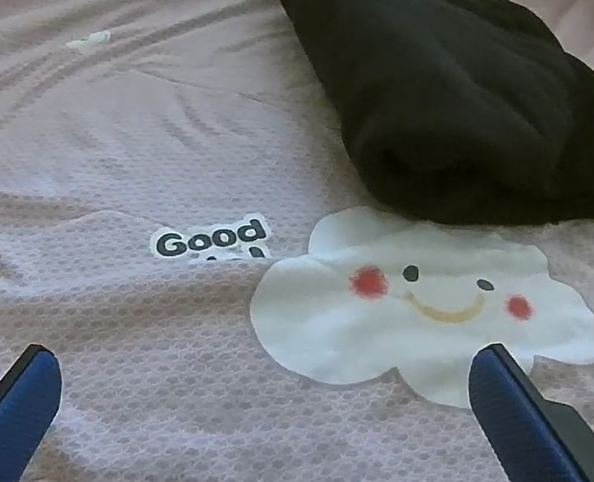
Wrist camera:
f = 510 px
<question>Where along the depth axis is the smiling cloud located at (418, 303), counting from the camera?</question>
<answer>roughly 0.197 metres</answer>
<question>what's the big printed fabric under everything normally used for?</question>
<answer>it looks like bedding, which is normally used to cover a bed.</answer>
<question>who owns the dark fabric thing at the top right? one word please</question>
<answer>unknown</answer>
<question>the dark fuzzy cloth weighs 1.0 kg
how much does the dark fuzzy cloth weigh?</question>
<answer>it weighs 1.0 kg</answer>
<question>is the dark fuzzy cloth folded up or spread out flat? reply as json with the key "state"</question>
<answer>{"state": "folded"}</answer>
